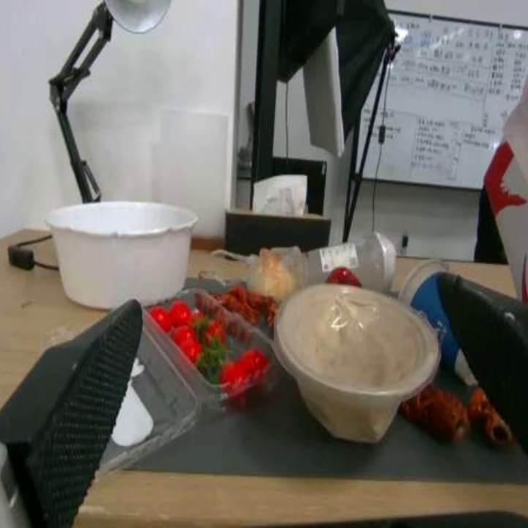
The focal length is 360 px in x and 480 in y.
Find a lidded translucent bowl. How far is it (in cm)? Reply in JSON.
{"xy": [353, 358], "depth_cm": 36.3}
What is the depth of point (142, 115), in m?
0.798
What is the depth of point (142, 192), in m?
0.831
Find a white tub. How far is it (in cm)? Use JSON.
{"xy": [118, 248], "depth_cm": 46.4}
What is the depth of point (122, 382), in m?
0.101
